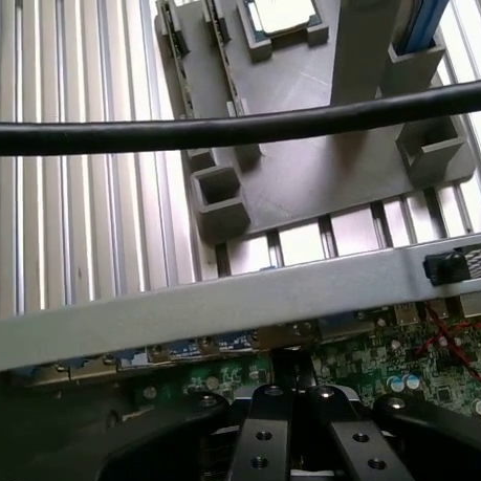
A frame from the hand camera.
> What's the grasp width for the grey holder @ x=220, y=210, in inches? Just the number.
1.3
